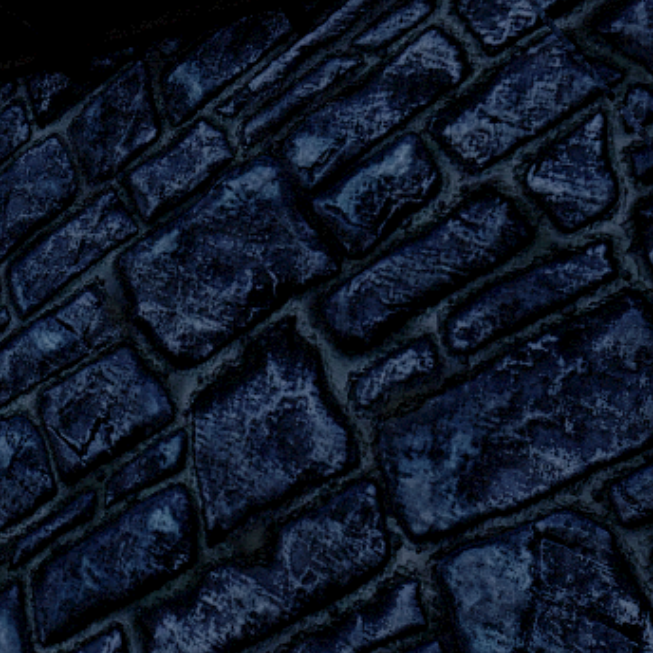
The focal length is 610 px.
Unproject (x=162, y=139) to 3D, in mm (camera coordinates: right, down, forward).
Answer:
(-913, -1046, 3386)

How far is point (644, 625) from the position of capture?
6.82 feet

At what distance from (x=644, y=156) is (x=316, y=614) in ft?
7.45

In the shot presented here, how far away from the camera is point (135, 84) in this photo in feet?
11.7

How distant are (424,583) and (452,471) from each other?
0.45 meters

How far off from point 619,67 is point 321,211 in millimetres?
1393

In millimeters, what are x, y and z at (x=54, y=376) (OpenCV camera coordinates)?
(-1500, 273, 3367)

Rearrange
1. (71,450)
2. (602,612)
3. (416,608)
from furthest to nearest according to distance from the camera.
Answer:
(71,450), (416,608), (602,612)

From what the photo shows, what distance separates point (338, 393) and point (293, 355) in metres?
0.29

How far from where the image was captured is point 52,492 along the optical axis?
10.6 ft

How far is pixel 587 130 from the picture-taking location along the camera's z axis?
2.47 meters

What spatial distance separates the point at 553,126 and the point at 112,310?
7.74ft

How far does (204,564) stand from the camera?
2785 mm

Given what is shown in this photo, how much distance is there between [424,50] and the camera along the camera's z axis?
284 centimetres

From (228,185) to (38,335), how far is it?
4.63ft

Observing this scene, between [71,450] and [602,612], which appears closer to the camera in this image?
[602,612]

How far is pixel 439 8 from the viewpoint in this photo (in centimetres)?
285

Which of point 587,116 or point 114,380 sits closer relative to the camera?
point 587,116

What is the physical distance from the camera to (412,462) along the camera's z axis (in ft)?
8.19

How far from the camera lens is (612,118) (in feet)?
8.00

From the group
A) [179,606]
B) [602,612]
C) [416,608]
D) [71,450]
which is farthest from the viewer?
[71,450]

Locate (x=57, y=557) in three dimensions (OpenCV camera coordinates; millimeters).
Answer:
(-1369, 1173, 3122)

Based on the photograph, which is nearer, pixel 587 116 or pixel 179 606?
pixel 587 116
